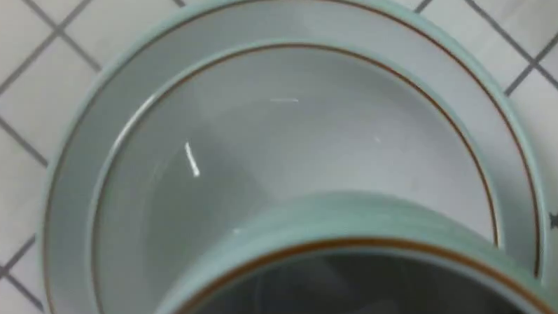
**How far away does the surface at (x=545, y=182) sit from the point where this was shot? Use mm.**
247 millimetres

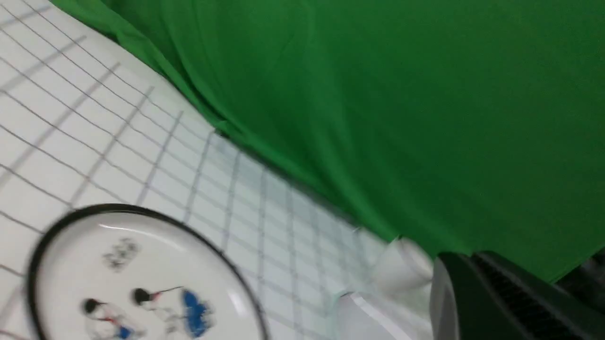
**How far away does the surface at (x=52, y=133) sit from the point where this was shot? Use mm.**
385 millimetres

